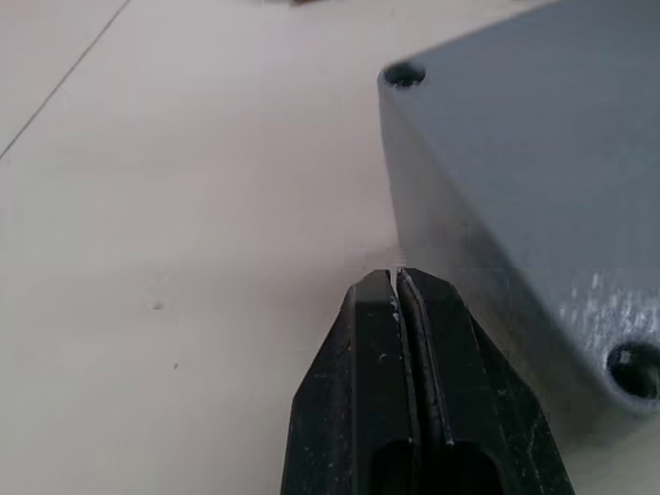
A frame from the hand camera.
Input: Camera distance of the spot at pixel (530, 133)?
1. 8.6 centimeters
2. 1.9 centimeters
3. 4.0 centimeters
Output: 1
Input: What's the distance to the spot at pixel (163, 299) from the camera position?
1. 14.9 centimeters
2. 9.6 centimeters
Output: 1
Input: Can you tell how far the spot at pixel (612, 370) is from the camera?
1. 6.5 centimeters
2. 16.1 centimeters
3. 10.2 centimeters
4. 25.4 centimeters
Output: 1
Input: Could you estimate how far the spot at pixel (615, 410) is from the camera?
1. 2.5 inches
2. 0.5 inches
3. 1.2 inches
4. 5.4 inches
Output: 1
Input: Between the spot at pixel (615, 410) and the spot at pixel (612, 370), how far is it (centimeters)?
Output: 0.5 centimeters
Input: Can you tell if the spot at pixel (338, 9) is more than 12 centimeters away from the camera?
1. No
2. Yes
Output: 2
